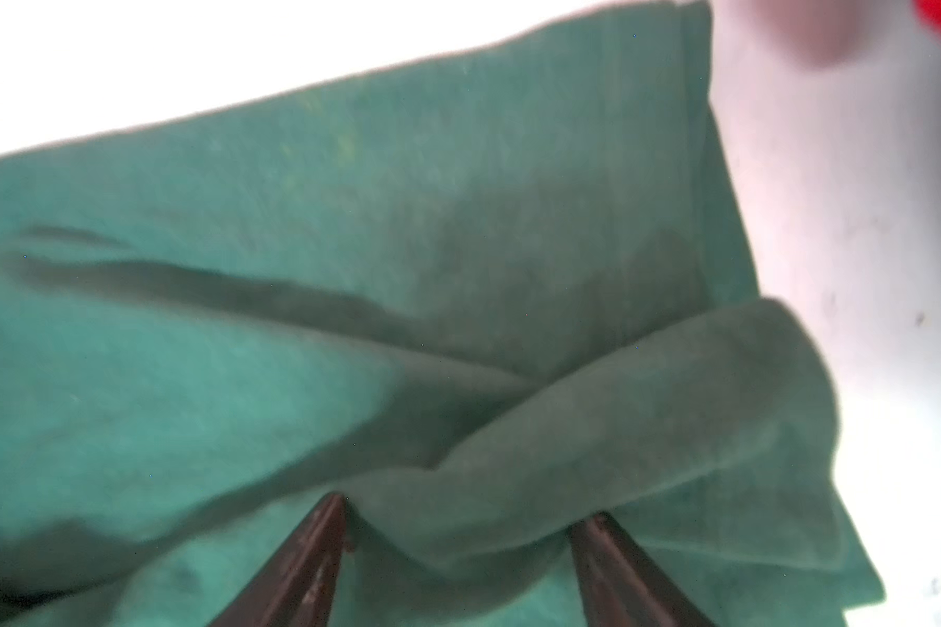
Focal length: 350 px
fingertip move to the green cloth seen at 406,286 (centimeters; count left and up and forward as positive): +1.4, +4.3, +4.5
